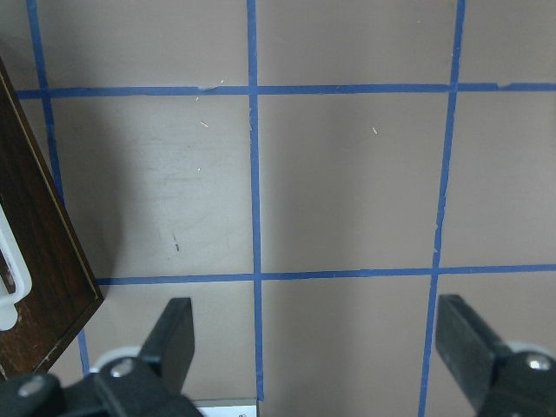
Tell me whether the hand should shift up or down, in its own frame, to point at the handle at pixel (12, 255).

Down

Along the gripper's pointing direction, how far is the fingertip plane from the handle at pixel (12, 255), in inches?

6.6 inches

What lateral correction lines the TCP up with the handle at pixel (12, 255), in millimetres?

Left: 241 millimetres

